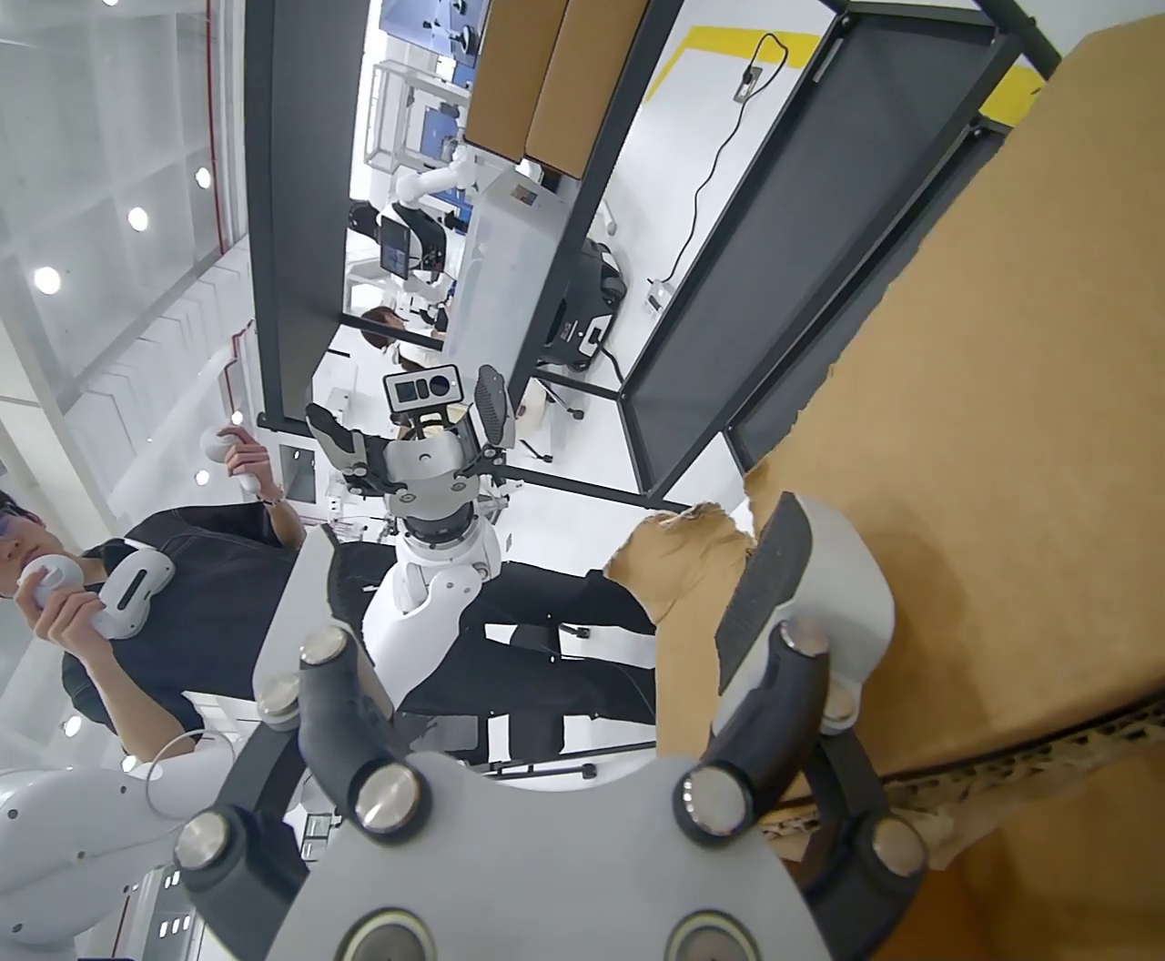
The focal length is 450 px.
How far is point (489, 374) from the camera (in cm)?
30.3
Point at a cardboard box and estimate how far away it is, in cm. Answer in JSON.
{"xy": [596, 35], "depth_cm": 34.8}
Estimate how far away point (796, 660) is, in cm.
7.0
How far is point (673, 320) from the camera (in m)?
0.839
